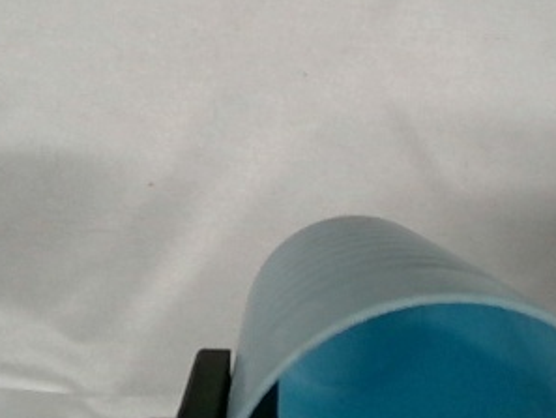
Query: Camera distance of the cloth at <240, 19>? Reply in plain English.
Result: About 37.9 centimetres.
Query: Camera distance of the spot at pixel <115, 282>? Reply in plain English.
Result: About 40.3 centimetres.
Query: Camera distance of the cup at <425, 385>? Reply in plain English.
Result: About 20.7 centimetres.
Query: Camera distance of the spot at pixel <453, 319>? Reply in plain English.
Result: About 21.0 centimetres.
